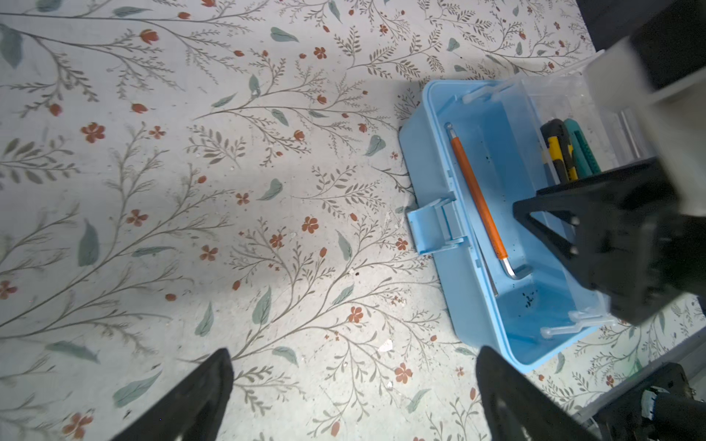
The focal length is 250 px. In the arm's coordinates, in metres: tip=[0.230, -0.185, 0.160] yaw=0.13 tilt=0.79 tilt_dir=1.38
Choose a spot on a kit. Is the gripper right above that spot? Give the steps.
Kit: pixel (439, 160)
Spot straight below the gripper: (302, 324)
Offset right in the picture ≈ 0.113 m
Offset up in the picture ≈ 0.138 m
Picture right, in the arm's axes = (cos(yaw), sin(yaw)) = (cos(0.13), sin(0.13)) = (0.992, 0.130)
Picture up, in the arm's axes = (-sin(yaw), cos(yaw)) = (-0.130, 0.992)
Move = offset right * picture right + offset up * picture up = 0.113 * (0.992, 0.130) + 0.138 * (-0.130, 0.992) = (0.094, 0.152) m
Goal = tip + move = (0.230, -0.185) + (0.094, 0.152) = (0.324, -0.033) m
Distance to move = sqrt(0.094^2 + 0.152^2) = 0.179 m
Lined up (within 0.02 m)? 0.179 >= 0.02, so no
